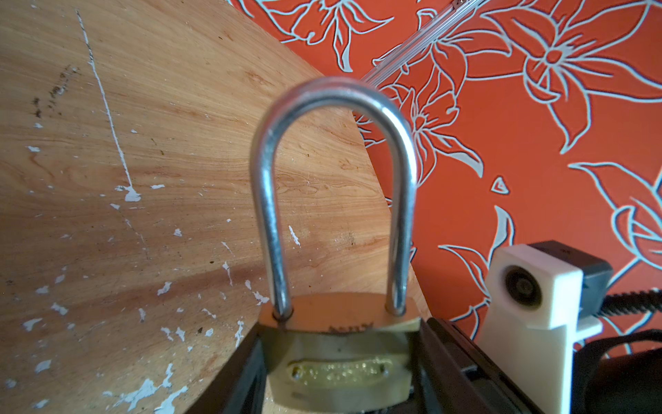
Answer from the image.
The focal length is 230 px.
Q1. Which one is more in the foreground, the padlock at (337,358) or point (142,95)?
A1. the padlock at (337,358)

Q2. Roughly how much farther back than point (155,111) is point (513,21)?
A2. approx. 32cm

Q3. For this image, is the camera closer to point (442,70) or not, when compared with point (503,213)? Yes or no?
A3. no

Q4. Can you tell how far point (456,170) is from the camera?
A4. approx. 62cm

